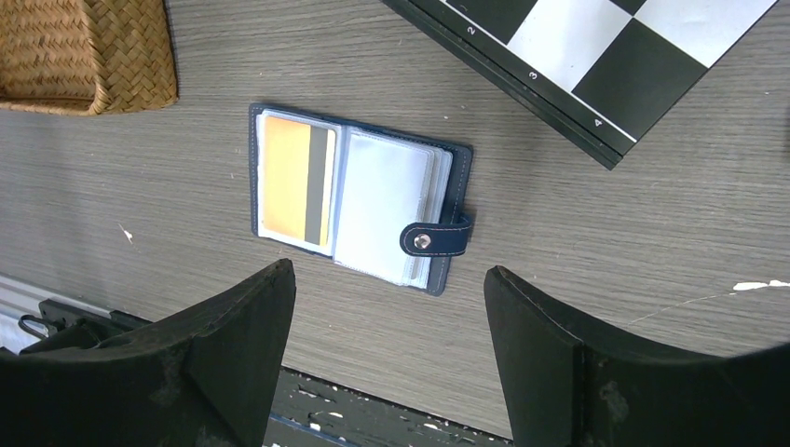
The card holder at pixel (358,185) is positioned to the gripper's left.
The axial distance from the jaws to the card holder is 0.107 m.
